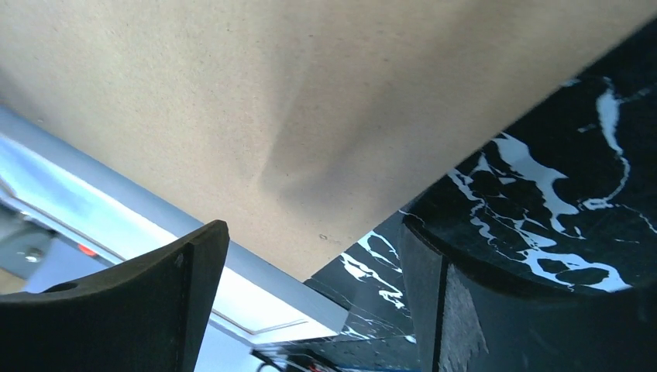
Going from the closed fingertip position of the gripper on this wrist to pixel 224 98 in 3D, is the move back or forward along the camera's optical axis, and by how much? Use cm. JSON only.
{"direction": "back", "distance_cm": 1.8}

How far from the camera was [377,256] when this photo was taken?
0.184m

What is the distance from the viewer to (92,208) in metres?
0.361

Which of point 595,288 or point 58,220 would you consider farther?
point 58,220

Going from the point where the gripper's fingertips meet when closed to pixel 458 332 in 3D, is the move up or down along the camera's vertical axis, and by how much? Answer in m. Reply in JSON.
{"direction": "down", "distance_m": 0.018}

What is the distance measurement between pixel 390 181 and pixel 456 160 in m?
0.029

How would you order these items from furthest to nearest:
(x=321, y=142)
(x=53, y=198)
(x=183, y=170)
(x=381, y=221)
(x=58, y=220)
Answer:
(x=58, y=220)
(x=53, y=198)
(x=183, y=170)
(x=381, y=221)
(x=321, y=142)

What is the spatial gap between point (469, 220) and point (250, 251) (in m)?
0.175

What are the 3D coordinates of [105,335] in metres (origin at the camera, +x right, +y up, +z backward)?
(-0.045, -0.029, -0.066)

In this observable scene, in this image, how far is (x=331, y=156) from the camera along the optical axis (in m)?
0.132

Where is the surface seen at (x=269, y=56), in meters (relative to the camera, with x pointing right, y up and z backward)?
(-0.019, 0.042, -0.106)

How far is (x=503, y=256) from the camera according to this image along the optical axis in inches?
5.43

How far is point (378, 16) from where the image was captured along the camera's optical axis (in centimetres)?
8.3

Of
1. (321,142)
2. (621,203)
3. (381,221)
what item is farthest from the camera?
(381,221)

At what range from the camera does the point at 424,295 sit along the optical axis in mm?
111

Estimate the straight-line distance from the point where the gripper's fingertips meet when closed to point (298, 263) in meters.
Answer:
0.093

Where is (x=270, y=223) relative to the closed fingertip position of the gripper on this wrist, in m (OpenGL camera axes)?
(-0.028, -0.003, -0.054)

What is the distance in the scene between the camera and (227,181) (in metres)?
0.184

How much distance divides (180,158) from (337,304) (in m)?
0.167

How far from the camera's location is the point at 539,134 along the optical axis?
3.60 inches

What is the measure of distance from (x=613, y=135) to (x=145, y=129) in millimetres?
195

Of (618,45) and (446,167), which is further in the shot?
(446,167)

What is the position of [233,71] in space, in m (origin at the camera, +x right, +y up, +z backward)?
(-0.034, 0.042, -0.118)

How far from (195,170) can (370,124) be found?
11.9 centimetres

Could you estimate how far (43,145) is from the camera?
0.783 ft

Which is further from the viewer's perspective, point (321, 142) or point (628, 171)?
point (321, 142)
